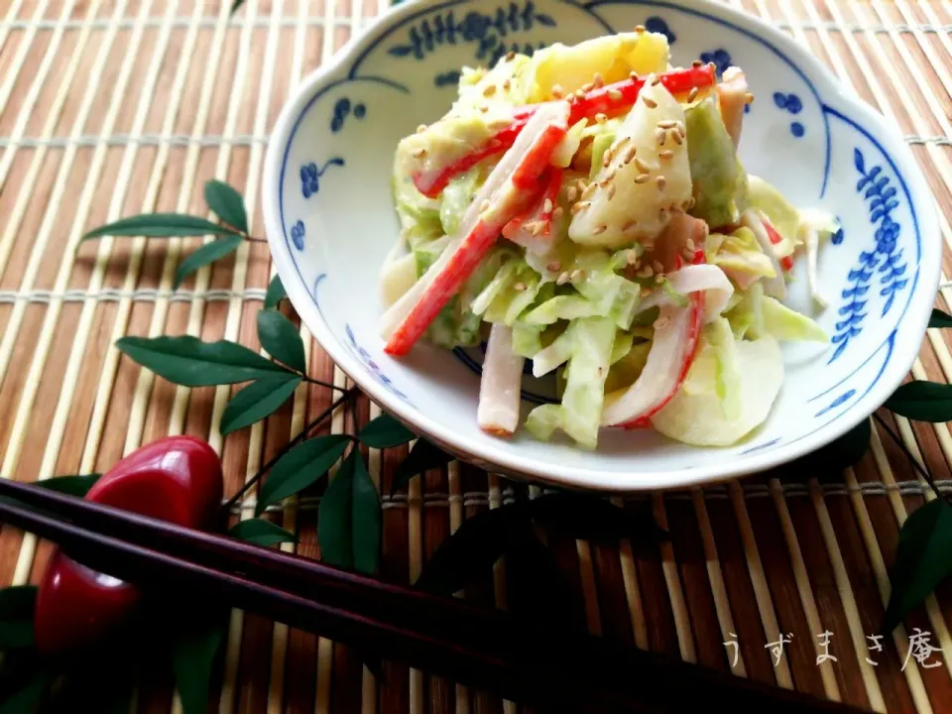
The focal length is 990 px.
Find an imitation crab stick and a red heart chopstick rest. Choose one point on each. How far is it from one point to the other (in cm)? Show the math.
Imitation crab stick: pixel (579, 109), depth ≈ 18.6 cm
Red heart chopstick rest: pixel (135, 490), depth ≈ 18.3 cm
Offset across the image ≈ 10.9 cm
Depth offset = 18.6 - 18.3 = 0.3 cm
Distance = √(offset across the image² + depth offset²) = √(10.9² + 0.3²) = 10.9 cm
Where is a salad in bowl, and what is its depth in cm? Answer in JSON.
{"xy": [601, 244], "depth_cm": 17.8}
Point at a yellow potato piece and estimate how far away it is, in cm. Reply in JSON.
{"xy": [598, 61], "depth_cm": 19.3}
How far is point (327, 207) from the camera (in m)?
0.200
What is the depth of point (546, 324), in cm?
18.2
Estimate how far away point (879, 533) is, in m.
0.192
